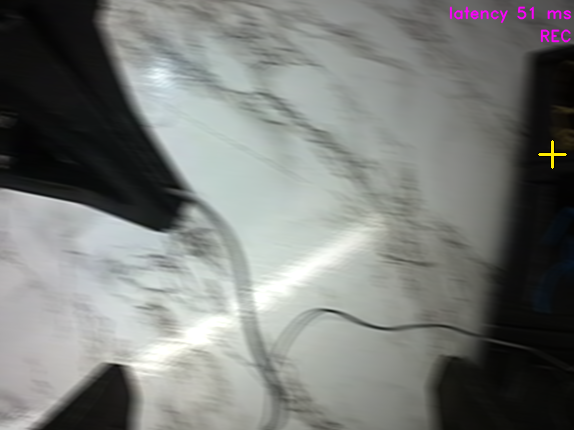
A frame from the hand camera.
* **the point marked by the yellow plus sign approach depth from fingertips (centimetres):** 19.5
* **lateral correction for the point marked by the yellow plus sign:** right
